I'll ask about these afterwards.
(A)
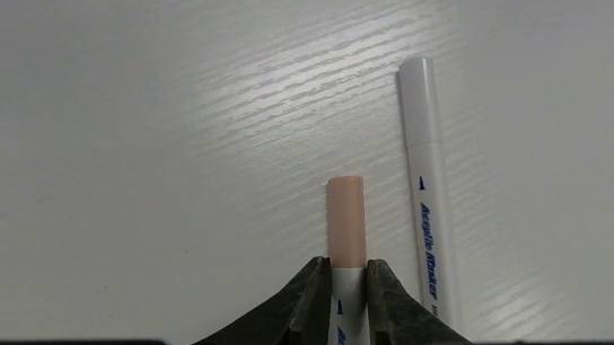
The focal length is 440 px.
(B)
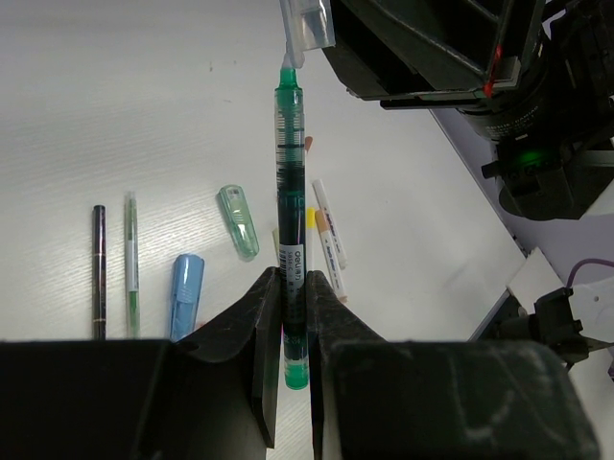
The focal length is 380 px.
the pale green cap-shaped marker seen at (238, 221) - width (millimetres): 28
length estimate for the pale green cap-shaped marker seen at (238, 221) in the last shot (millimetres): 90
